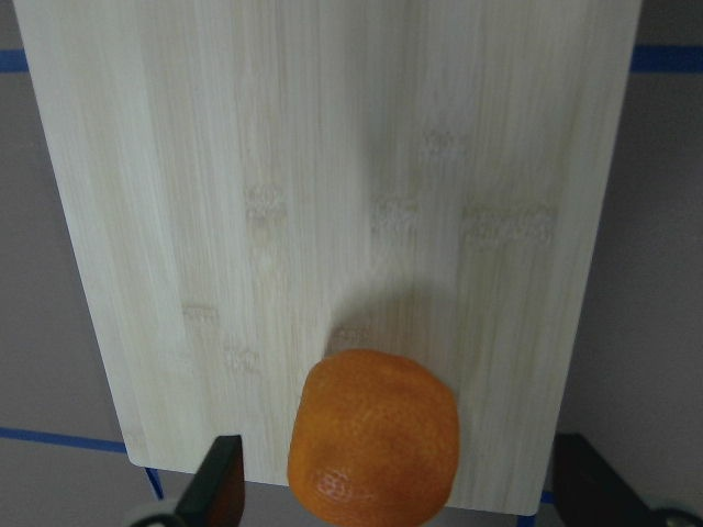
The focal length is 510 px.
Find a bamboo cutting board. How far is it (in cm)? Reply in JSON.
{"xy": [299, 180], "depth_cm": 21.5}
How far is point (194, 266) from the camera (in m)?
0.242
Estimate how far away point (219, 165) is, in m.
0.218
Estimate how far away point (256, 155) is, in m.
0.213
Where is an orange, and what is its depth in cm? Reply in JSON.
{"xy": [375, 452], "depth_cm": 19.6}
